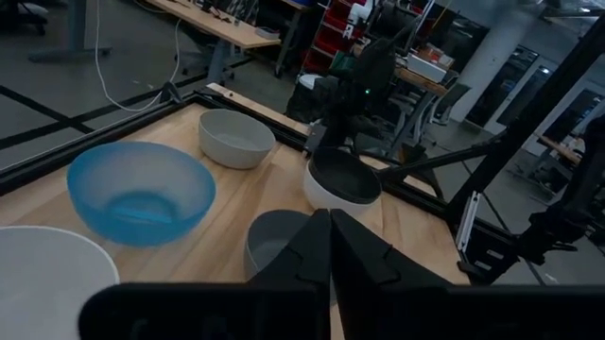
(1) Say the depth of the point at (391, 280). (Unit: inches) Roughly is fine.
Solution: 2 inches
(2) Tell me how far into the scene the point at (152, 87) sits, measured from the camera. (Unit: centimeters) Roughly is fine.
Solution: 273 centimeters
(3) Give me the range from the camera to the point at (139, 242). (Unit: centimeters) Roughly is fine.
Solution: 35 centimeters
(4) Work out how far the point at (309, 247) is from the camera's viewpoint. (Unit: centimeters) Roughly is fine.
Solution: 7 centimeters
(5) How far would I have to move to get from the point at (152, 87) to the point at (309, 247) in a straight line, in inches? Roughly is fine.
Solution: 121 inches
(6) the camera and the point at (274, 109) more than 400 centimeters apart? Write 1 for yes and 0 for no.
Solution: 0
